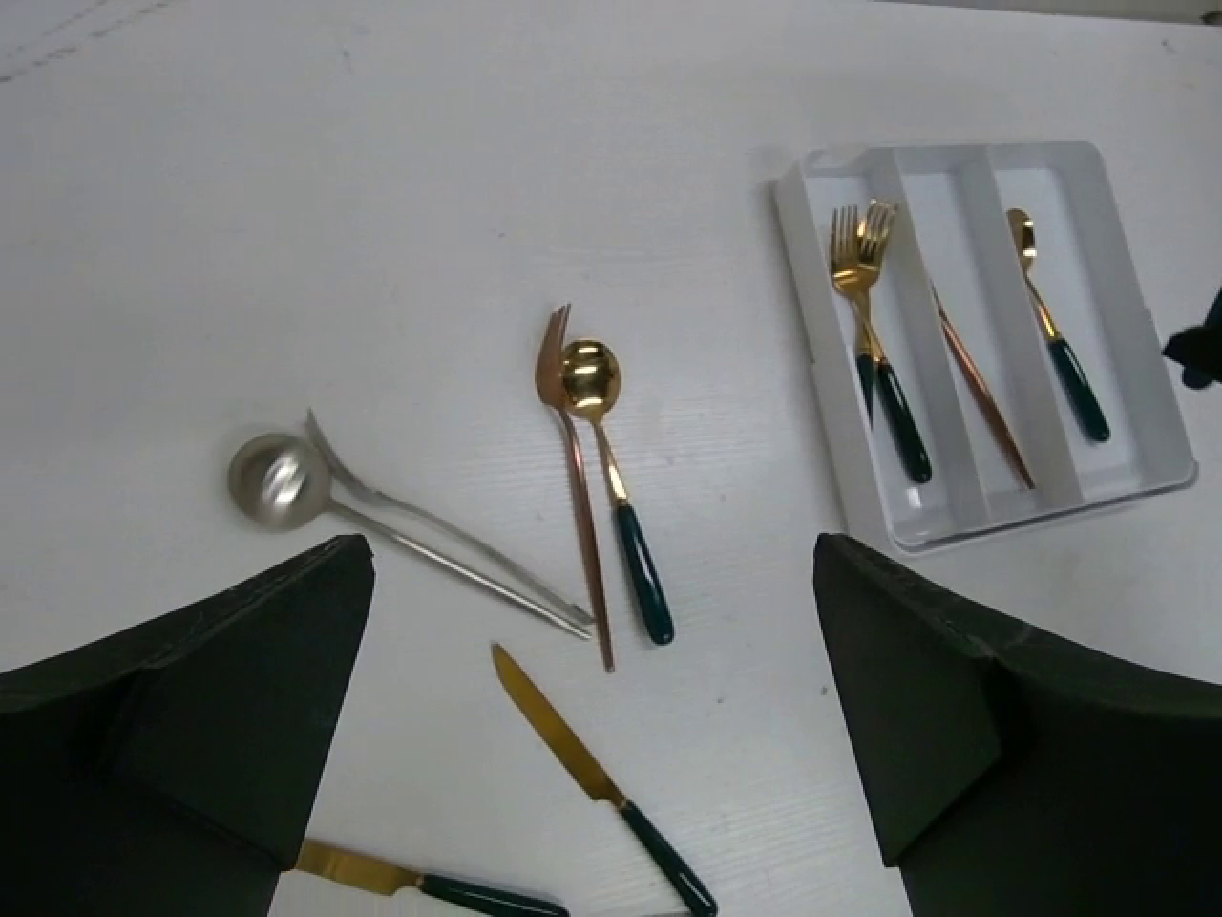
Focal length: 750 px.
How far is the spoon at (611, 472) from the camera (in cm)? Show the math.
Physical size ~ 16.7 cm
Edge pixels: (584, 340), (642, 619)
Apparent size = sqrt((642 - 584)**2 + (619 - 340)**2) = 285 px
Distance = focal length * physical size / apparent size = 750 * 16.7 / 285 = 43.9 cm
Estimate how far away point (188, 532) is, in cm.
38.3
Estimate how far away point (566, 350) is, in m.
0.44
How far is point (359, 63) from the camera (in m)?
0.45
